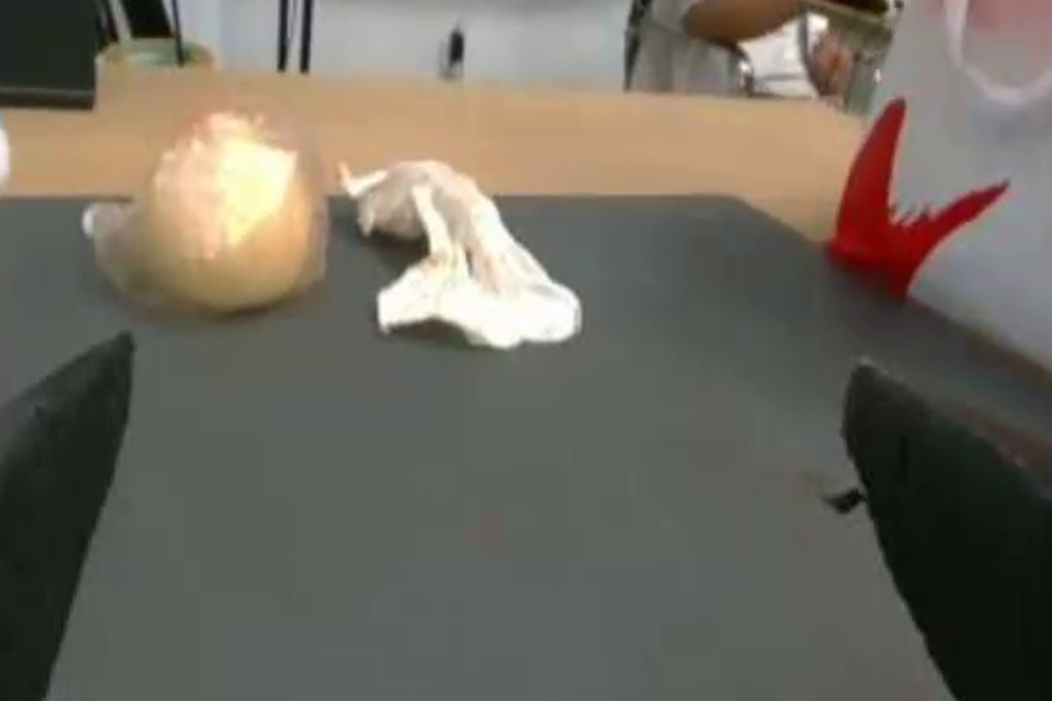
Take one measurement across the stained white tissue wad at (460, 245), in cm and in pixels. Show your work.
Physical size: about 8.6 cm
Edges: (448, 167), (477, 343)
Size in pixels = sqrt((477 - 448)^2 + (343 - 167)^2) = 178 px
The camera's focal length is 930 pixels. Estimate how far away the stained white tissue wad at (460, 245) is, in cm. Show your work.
Depth = focal length * physical size / size in pixels = 930 * 8.6 / 178 = 44.9 cm
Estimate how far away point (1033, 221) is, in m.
0.436
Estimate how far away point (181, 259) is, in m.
0.381
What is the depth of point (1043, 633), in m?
0.089
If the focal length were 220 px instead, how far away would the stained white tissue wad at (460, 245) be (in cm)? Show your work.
Depth = focal length * physical size / size in pixels = 220 * 8.6 / 178 = 10.6 cm
